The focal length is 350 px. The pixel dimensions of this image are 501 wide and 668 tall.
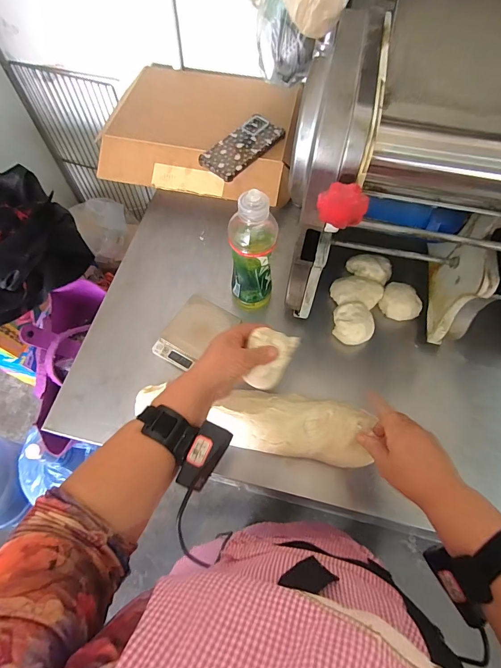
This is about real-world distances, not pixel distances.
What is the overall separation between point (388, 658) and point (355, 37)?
0.51 metres

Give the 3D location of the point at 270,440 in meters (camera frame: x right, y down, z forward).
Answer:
(0.027, 0.146, 0.483)

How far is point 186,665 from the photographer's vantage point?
19.8 cm

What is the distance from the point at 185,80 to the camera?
30.60 inches

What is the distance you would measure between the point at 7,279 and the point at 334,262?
26.19 inches

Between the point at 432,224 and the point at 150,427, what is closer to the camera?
the point at 150,427

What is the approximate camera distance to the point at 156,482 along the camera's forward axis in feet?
1.19

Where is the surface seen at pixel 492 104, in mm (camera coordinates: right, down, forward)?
(257, -244, 376)

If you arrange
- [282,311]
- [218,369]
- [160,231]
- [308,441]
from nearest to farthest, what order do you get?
[218,369] → [308,441] → [282,311] → [160,231]

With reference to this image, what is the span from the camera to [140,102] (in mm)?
729

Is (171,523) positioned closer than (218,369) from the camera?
No

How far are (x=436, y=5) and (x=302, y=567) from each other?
0.59m

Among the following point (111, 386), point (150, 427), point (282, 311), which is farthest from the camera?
point (282, 311)

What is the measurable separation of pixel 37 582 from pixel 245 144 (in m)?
0.69

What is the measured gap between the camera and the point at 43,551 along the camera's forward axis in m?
0.27

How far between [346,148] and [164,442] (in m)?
0.33

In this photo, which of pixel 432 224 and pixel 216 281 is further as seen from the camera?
pixel 216 281

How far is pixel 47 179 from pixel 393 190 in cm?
110.6

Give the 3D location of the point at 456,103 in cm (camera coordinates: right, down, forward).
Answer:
(22.0, -24.7, 38.0)

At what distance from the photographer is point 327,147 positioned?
1.040 feet

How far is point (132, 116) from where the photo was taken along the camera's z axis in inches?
27.76

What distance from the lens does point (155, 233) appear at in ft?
2.33

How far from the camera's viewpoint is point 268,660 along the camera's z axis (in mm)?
207
